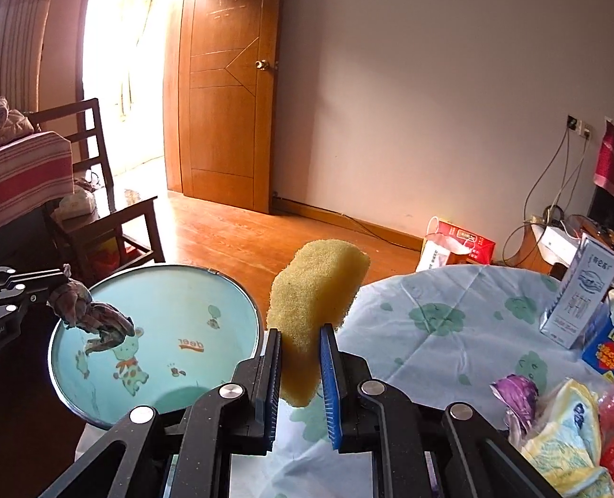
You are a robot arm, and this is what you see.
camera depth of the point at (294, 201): 1.9 m.
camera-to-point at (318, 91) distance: 1.6 m.
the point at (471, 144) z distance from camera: 1.3 m.
